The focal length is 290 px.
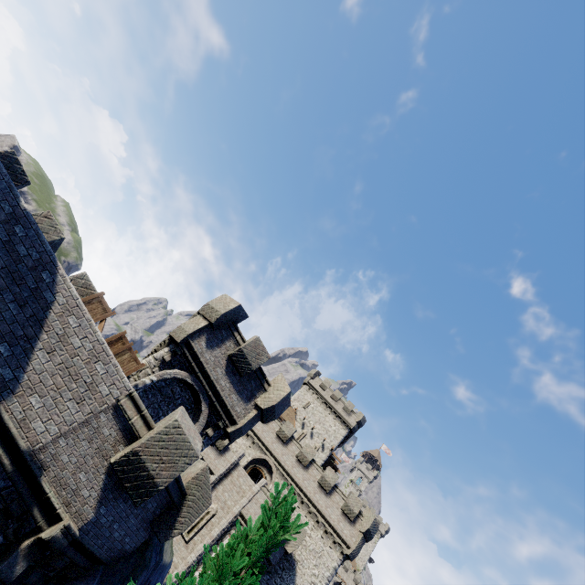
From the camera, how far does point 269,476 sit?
94.3 feet

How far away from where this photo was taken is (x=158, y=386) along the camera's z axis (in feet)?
54.6

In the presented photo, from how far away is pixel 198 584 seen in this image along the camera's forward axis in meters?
4.48

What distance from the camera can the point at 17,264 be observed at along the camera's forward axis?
7.98m

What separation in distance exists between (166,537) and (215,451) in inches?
654

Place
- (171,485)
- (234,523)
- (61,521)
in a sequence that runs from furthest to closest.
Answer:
(234,523), (171,485), (61,521)

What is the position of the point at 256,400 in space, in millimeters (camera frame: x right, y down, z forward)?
(-1827, 5482, 14805)

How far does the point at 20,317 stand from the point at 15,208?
3.18 m

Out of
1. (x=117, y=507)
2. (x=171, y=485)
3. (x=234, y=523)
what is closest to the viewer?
(x=117, y=507)

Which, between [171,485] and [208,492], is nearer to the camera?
[171,485]

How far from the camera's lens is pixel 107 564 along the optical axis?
8.55 metres

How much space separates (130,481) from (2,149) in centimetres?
9849

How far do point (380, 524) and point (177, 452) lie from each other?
95.2 metres

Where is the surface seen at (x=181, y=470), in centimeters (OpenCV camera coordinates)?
(-308, 493, 812)

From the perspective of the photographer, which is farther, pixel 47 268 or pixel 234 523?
pixel 234 523

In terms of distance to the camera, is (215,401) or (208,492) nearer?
(208,492)

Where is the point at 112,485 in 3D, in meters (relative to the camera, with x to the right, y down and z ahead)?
(-4.77, 5.14, 7.77)

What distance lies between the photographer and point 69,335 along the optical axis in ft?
26.7

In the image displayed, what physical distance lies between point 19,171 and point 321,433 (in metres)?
44.7

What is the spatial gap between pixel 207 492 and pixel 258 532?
20.2 ft

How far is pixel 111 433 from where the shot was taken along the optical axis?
316 inches

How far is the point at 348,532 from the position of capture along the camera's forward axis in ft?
86.7

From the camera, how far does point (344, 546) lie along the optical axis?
84.5 ft
